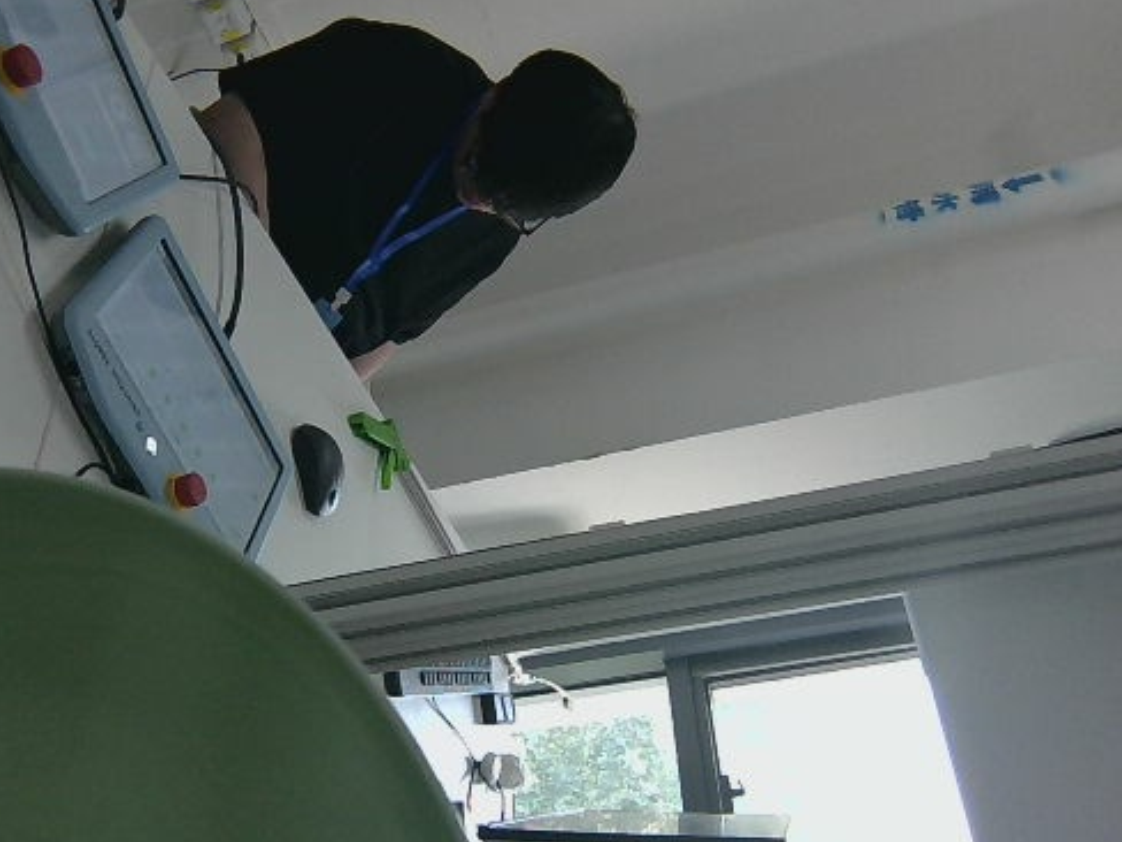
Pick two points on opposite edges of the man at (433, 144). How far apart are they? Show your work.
True span ≈ 41.0 cm
Edge pixels: (354, 20), (504, 256)
Apparent span = √((504 − 354)² + (256 − 20)²) = 280 px
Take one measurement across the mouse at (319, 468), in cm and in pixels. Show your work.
True span ≈ 10.6 cm
Edge pixels: (310, 424), (329, 515)
Apparent span = √((329 − 310)² + (515 − 424)²) = 93 px
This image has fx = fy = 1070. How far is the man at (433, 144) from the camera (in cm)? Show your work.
Depth = focal length × true span / apparent span = 1070 × 41.0 / 280 = 156.7 cm
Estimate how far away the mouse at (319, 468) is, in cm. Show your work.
Depth = focal length × true span / apparent span = 1070 × 10.6 / 93 = 122.0 cm
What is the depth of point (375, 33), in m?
1.45
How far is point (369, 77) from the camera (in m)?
1.43
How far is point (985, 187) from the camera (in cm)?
229.7
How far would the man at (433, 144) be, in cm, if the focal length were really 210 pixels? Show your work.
Depth = focal length × true span / apparent span = 210 × 41.0 / 280 = 30.8 cm
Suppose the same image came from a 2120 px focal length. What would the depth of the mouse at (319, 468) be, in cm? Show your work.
Depth = focal length × true span / apparent span = 2120 × 10.6 / 93 = 241.6 cm
